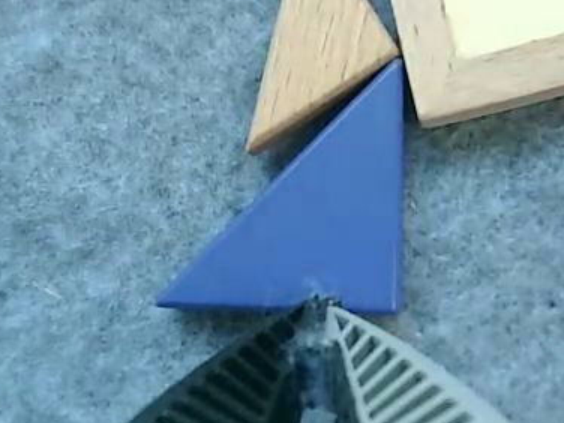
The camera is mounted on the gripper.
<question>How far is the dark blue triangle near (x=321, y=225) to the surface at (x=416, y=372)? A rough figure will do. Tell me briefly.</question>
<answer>Just about 34 mm.</answer>
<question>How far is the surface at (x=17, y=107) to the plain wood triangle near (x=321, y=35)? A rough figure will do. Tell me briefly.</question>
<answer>Just about 68 mm.</answer>
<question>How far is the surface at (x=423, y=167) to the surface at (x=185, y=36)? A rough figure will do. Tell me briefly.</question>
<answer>Just about 55 mm.</answer>
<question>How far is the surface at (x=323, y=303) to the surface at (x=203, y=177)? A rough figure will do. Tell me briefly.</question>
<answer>Just about 38 mm.</answer>
